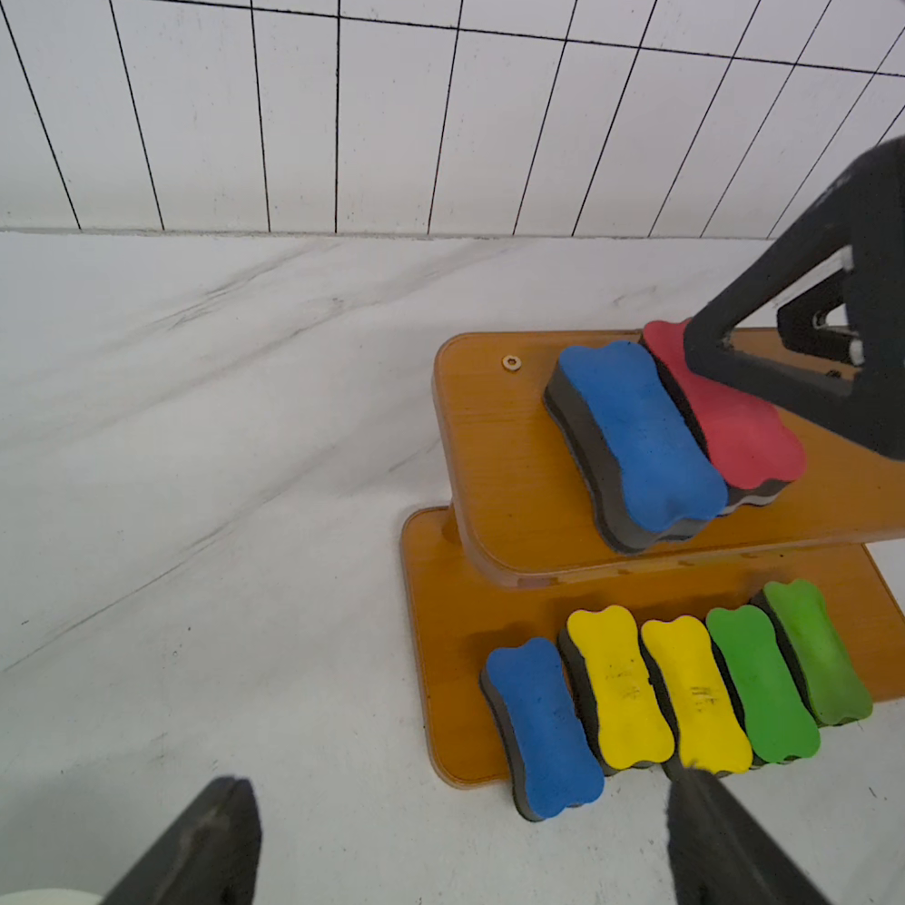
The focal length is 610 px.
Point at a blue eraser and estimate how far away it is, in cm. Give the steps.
Position in the image: (556, 774)
Edges: (502, 740), (576, 715)
Size in the image = √((576 - 502)² + (740 - 715)²) = 78 px
Real size ≈ 3.5 cm
Distance from the camera = focal length × real size / size in the image = 610 × 3.5 / 78 = 27.4 cm
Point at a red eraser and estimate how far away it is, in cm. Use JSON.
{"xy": [751, 445], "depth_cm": 20.6}
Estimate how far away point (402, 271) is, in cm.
46.0
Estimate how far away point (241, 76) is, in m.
0.391
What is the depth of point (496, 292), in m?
0.465
